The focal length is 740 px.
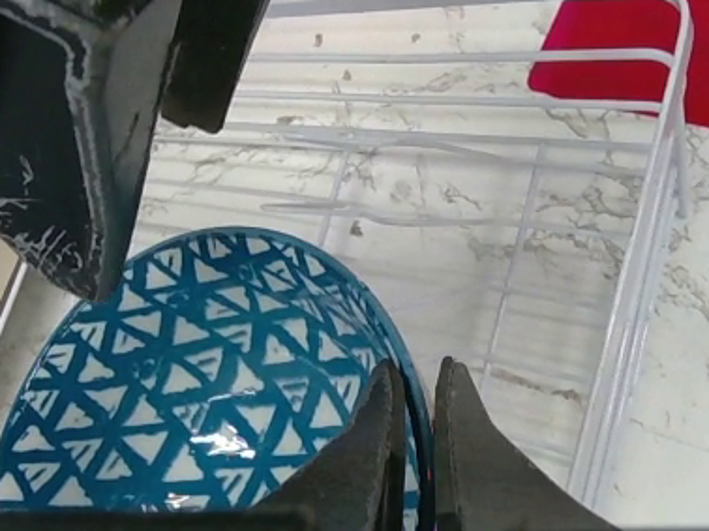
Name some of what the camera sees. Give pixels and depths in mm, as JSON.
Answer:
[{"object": "bowl", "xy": [199, 381], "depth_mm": 202}]

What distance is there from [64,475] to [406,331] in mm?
201

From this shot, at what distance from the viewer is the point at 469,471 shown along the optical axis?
88mm

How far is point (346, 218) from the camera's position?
0.410 metres

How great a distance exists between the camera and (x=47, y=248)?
13.3 centimetres

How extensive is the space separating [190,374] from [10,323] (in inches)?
14.18

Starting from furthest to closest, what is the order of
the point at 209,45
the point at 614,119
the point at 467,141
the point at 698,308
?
the point at 467,141 > the point at 614,119 > the point at 698,308 > the point at 209,45

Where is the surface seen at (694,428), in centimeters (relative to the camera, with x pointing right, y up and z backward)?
(13.5, -6.5, -27.7)

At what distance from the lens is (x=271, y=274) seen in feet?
0.574

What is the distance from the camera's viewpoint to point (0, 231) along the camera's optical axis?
133 mm

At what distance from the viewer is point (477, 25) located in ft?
1.319

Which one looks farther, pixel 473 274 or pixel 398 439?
pixel 473 274

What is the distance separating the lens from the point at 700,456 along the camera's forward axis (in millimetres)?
273

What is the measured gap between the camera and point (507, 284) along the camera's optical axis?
34.2 centimetres

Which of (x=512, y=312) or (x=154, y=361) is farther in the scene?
(x=512, y=312)

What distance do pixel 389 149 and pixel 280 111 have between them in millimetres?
92

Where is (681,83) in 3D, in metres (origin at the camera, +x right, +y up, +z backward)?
(0.100, 0.056, -0.217)

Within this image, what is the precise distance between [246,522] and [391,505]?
0.047 m
